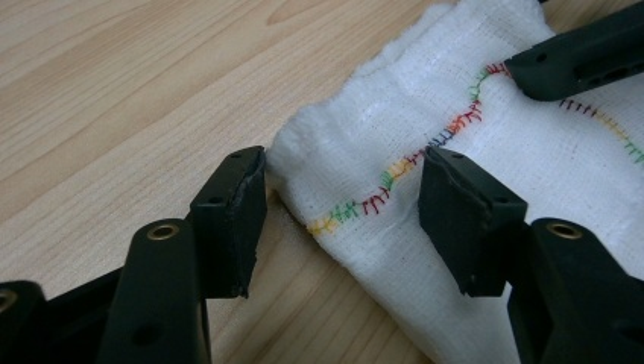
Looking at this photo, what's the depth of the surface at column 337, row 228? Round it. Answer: Around 3 inches.
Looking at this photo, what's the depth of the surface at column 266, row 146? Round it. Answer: Around 5 inches.
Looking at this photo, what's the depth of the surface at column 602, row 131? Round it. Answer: Around 4 inches.
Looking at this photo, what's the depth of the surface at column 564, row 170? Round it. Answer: Around 4 inches.
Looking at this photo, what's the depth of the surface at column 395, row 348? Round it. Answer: Around 4 inches.
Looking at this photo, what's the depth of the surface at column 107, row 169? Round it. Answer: Around 4 inches.
